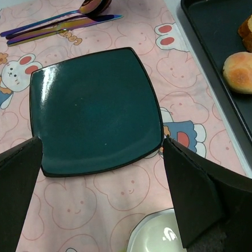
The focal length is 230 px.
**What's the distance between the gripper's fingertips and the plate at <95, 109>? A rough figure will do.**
Close to 0.18 meters.

